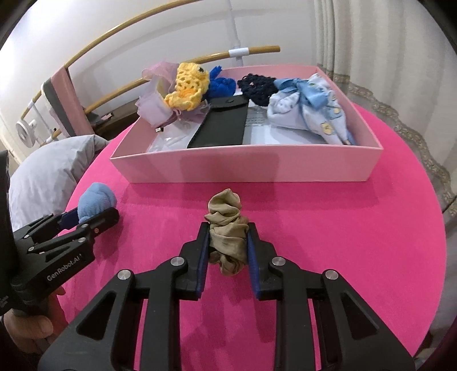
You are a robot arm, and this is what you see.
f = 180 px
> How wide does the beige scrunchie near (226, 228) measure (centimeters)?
2.4cm
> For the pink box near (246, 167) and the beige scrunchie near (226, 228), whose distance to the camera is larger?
the pink box
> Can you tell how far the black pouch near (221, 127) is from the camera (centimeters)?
18.5cm
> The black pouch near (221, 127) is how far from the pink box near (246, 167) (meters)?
0.060m
